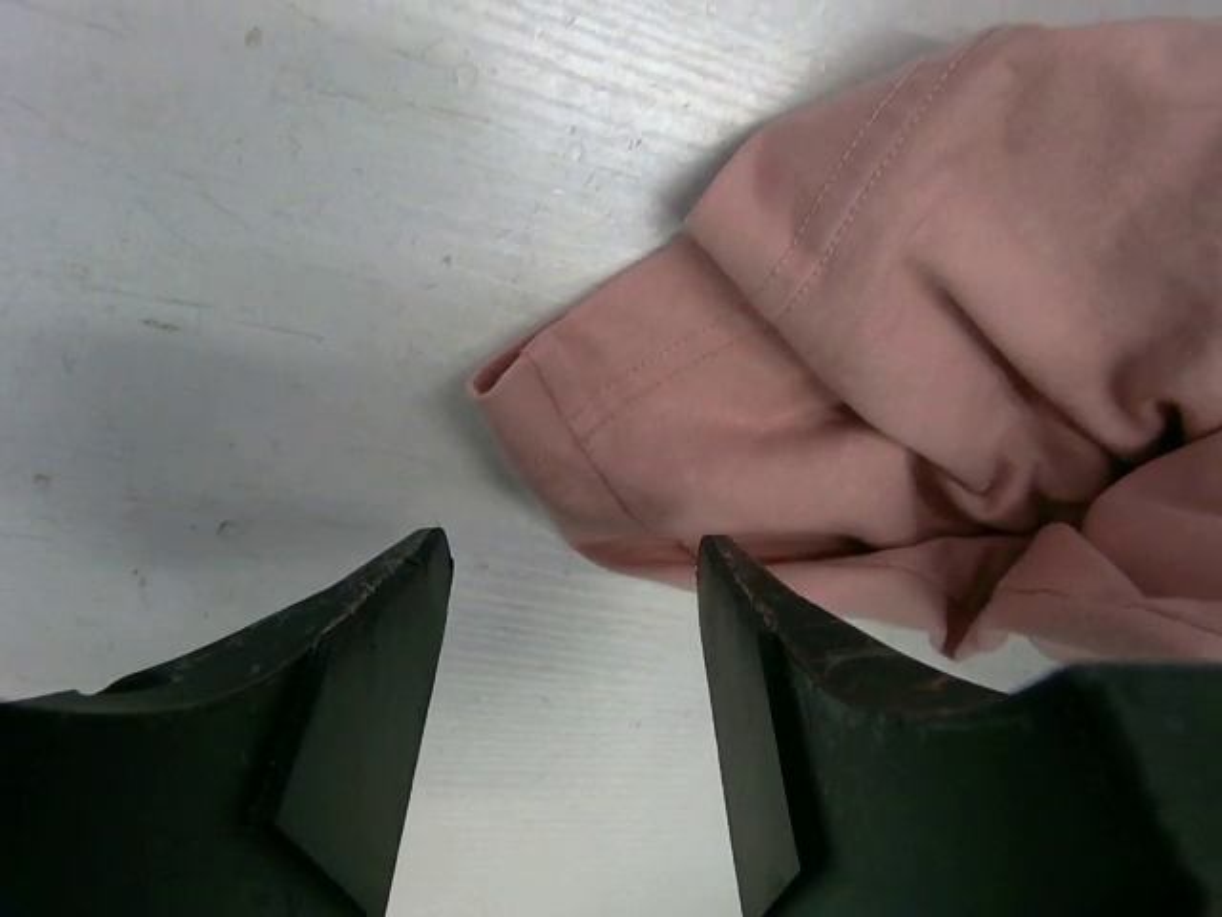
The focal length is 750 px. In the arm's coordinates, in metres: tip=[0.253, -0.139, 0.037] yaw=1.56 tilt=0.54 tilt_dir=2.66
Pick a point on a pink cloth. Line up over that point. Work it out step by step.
Pink cloth: pixel (919, 362)
Going straight down, the gripper lands at: (551, 511)
Gap right in the image ≈ 0.075 m
Gap up in the image ≈ 0.033 m
Image right, in the arm's axes = (cos(yaw), sin(yaw)) = (cos(1.56), sin(1.56)) = (0.011, 1.000)
Image up, in the arm's axes = (-sin(yaw), cos(yaw)) = (-1.000, 0.011)
Move = gap right · image right + gap up · image up = 0.075 · (0.011, 1.000) + 0.033 · (-1.000, 0.011) = (-0.032, 0.075) m
New position = tip + move = (0.253, -0.139) + (-0.032, 0.075) = (0.221, -0.064) m
Distance to move = √((-0.032)² + 0.075²) = 0.082 m
Lined up before the move (within 0.02 m)? 0.082 ≥ 0.02, so no
